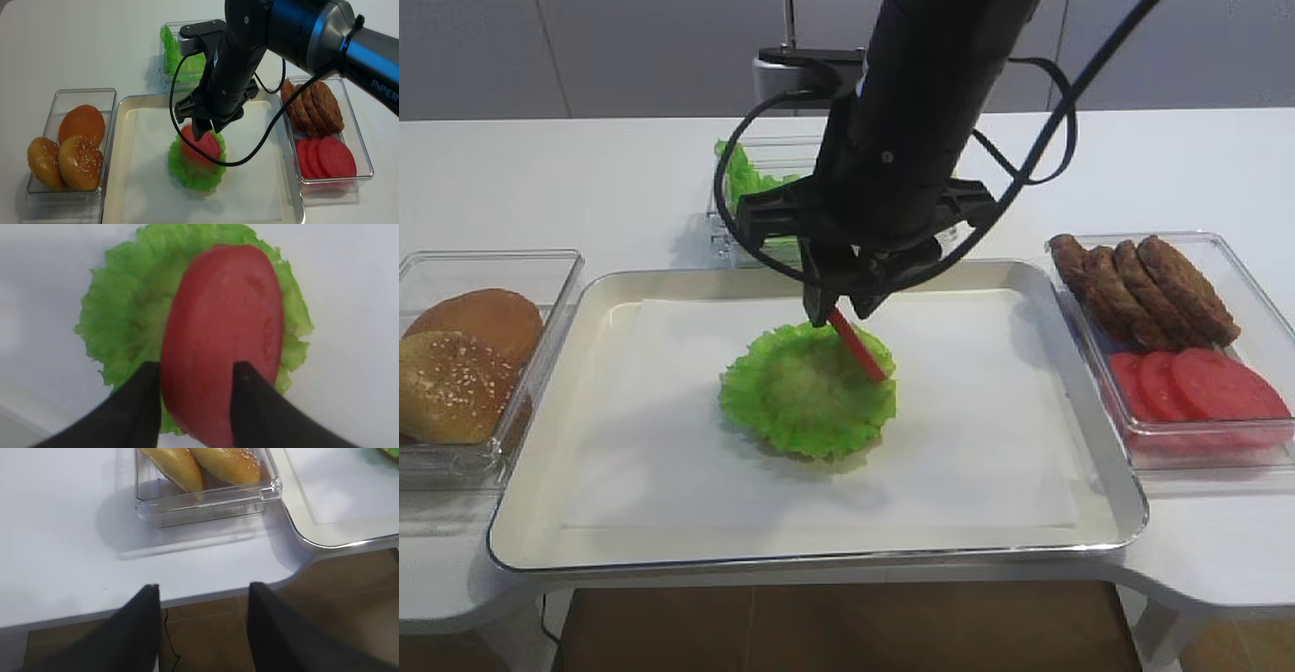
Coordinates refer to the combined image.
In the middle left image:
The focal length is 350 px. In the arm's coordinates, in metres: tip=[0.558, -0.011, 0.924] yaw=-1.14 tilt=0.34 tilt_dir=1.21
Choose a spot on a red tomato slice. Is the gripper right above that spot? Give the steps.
Red tomato slice: at (224, 340)
Spot straight below the gripper: (195, 388)
Gap right in the image ≈ 0.010 m
Gap up in the image ≈ 0.017 m
Image right, in the arm's axes = (cos(yaw), sin(yaw)) = (cos(-1.14), sin(-1.14)) = (0.418, -0.909)
Image up, in the arm's axes = (-sin(yaw), cos(yaw)) = (0.909, 0.418)
Move = gap right * image right + gap up * image up = 0.010 * (0.418, -0.909) + 0.017 * (0.909, 0.418) = (0.020, -0.002) m
Goal = tip + move = (0.558, -0.011) + (0.020, -0.002) = (0.578, -0.013) m
Length of the move = sqrt(0.020^2 + (-0.002)^2) = 0.02010 m
Lined up (within 0.02 m)? 0.02010 >= 0.02, so no
